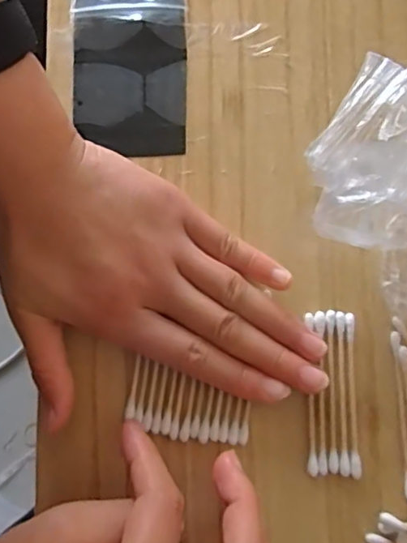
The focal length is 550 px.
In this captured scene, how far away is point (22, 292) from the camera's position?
0.815 ft

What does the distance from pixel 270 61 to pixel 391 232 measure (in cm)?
11.3

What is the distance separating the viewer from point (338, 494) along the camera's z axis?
0.260 metres

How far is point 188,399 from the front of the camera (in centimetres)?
26.4

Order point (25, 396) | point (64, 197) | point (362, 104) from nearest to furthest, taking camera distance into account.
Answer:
point (362, 104) < point (64, 197) < point (25, 396)

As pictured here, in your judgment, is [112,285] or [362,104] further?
[112,285]

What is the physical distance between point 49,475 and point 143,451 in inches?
2.15

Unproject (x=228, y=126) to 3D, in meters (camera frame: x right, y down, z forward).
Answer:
(0.013, -0.078, 0.293)

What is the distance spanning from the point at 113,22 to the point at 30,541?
0.254 meters

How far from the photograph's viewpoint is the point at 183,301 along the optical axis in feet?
0.834

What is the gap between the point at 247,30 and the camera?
0.301m

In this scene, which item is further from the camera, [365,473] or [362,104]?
[365,473]

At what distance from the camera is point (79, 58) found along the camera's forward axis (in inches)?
11.69

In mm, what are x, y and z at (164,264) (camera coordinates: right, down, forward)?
(-18, -3, 254)

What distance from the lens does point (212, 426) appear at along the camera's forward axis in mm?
262

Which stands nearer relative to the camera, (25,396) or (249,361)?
(249,361)

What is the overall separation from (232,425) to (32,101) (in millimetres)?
171

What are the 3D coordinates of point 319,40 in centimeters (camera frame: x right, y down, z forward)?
(6.3, -12.7, 30.0)

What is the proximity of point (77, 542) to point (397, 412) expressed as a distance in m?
0.151

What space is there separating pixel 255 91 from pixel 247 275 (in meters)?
0.104

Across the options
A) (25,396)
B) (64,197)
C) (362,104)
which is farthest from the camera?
(25,396)

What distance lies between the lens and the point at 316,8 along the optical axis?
0.303 meters

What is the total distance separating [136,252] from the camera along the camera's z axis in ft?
0.819
